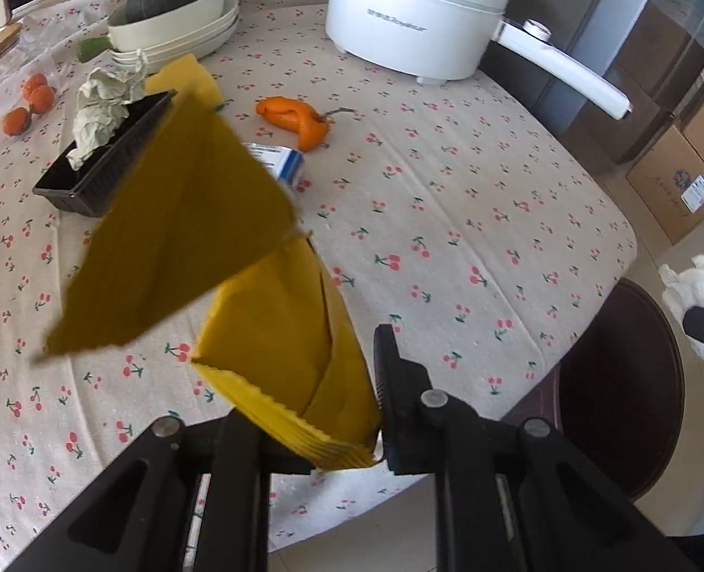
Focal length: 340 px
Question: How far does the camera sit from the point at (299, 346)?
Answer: 7.8 cm

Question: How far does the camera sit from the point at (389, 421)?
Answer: 7.7 cm

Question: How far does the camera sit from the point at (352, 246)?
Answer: 22.7 cm

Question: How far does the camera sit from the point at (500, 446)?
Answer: 6.9 cm

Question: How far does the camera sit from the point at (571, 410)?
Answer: 45.9 cm

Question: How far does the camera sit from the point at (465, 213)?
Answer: 26.0 cm

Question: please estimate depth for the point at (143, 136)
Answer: 18.5 cm

